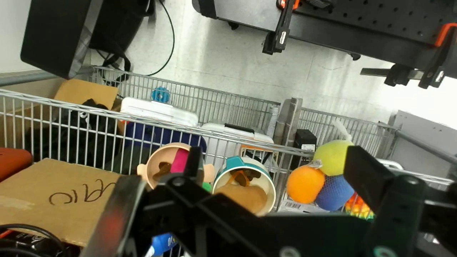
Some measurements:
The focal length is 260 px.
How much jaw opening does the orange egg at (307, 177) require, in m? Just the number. 0.06
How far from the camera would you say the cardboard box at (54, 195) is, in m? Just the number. 0.48
